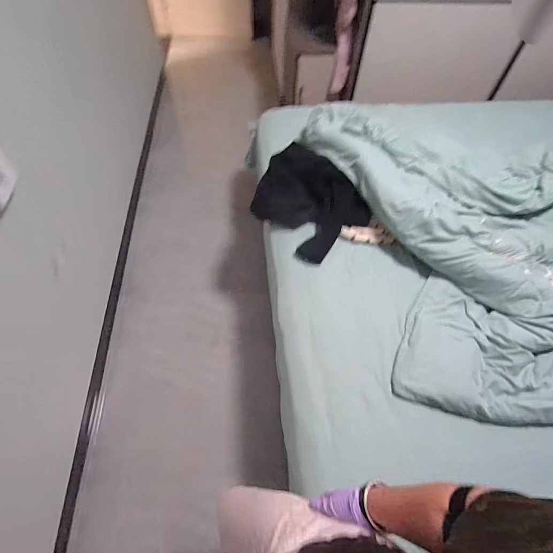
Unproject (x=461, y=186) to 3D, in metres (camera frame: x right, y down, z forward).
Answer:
(0.635, -0.308, 1.094)

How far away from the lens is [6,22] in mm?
842

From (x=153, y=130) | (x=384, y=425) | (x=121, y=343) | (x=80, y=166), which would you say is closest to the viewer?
(x=384, y=425)

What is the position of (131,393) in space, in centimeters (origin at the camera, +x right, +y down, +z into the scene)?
(-56.9, 46.0, 125.4)

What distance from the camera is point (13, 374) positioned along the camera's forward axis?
84.4cm

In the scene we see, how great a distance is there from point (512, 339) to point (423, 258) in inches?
12.69

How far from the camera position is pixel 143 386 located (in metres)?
1.268

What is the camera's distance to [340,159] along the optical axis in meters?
1.084

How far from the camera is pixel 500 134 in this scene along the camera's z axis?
3.958 feet

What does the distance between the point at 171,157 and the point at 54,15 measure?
1031 millimetres

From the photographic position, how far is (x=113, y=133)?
4.918 ft

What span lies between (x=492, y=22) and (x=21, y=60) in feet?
6.958

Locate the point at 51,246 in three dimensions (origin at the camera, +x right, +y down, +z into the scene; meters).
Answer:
(-0.718, -0.095, 1.014)

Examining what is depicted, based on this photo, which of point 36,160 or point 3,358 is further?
point 36,160

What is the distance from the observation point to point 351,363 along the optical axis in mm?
856

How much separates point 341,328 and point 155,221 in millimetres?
1290

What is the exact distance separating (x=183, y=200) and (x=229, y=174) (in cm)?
37.0

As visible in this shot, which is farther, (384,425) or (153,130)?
(153,130)

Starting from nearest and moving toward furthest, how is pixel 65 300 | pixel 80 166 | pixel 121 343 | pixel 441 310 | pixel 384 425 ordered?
pixel 384 425
pixel 441 310
pixel 65 300
pixel 80 166
pixel 121 343

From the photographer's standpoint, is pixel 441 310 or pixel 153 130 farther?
pixel 153 130

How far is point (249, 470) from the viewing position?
3.560 ft

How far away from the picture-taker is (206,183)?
197.8 cm

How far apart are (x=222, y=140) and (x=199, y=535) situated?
2.252 m
